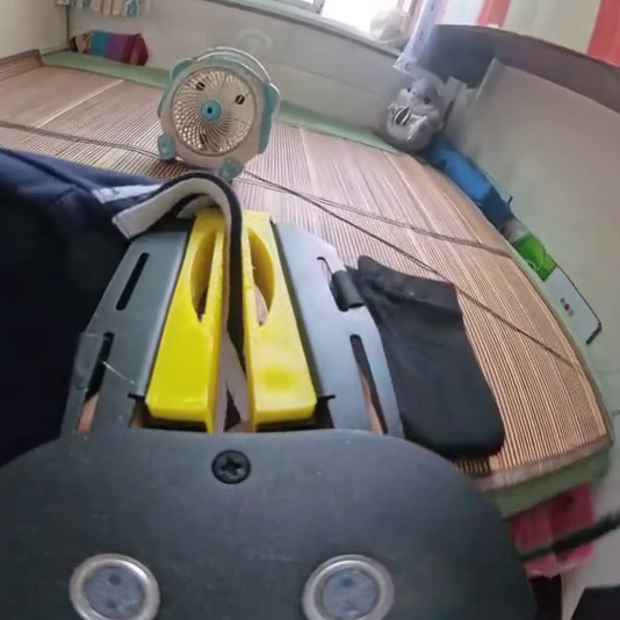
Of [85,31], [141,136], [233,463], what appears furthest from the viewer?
[85,31]

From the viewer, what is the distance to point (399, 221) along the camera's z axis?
0.991 m

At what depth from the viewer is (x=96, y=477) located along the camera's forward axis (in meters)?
0.045

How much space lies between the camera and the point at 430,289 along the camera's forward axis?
0.666 m

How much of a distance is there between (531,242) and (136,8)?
2.295 meters

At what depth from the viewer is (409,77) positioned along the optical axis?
156.4cm

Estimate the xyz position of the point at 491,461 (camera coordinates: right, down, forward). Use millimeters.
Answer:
(314, 273, 504)

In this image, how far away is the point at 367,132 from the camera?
1.662 meters

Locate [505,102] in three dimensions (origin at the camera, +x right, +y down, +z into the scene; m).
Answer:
(1.138, -1.012, 1.385)

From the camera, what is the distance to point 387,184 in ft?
3.860

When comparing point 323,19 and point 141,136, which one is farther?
point 323,19

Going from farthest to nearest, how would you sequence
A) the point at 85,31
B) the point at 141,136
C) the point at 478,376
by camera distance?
the point at 85,31 → the point at 141,136 → the point at 478,376

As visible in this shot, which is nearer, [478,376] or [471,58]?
[478,376]

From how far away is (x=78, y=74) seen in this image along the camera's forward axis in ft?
3.166

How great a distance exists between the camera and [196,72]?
0.616 metres

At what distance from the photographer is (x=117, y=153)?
2.213 feet

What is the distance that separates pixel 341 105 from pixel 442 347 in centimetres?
165.9

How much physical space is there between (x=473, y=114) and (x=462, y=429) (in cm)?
188.6

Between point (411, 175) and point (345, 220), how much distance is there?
703 millimetres

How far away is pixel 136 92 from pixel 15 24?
29.47 inches

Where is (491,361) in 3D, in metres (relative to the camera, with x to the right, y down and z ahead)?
(0.399, 0.131, 0.680)

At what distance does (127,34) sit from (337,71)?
49.79 inches

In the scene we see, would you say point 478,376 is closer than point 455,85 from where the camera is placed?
Yes
